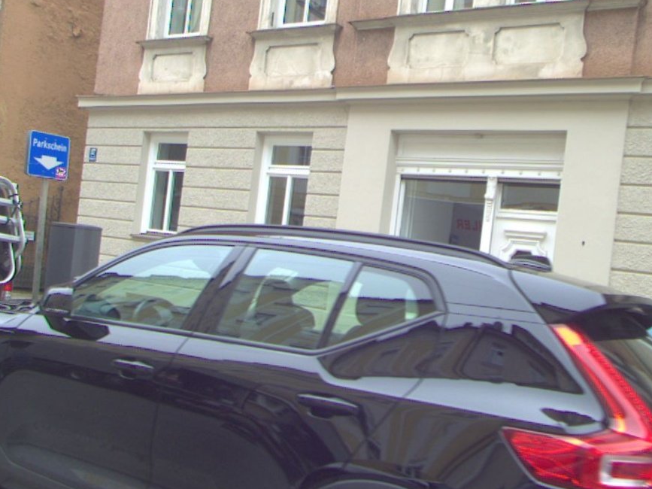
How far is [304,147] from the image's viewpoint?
11.7 metres

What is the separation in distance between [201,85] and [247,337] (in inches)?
404

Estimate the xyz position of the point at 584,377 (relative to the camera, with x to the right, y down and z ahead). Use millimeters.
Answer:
(739, 364, 2081)

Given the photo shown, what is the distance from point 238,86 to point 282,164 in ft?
5.60

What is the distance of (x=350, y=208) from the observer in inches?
419

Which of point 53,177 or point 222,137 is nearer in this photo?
point 53,177

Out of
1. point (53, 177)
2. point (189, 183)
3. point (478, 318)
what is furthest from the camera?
point (189, 183)

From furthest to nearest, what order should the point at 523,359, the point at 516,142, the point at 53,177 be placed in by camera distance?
the point at 516,142 > the point at 53,177 > the point at 523,359

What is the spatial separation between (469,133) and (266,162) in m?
3.55

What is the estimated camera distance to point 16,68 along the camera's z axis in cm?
1645

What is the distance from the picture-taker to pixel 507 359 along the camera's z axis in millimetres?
2338

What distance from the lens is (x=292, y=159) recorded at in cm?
1350

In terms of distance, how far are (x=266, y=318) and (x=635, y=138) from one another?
6838 millimetres

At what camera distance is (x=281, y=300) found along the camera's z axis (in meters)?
3.26

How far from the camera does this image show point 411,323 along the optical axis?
2460 millimetres

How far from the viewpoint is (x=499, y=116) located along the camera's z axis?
9462 mm

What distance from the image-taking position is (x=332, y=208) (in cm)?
1086

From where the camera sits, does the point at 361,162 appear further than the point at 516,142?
Yes

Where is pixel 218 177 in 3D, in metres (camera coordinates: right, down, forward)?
(-1.75, -1.04, 12.23)

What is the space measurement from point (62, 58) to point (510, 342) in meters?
17.0

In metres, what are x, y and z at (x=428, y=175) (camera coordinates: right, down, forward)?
(1.42, -0.92, 10.23)

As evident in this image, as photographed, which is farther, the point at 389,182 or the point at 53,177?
the point at 389,182

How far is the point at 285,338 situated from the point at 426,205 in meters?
8.29
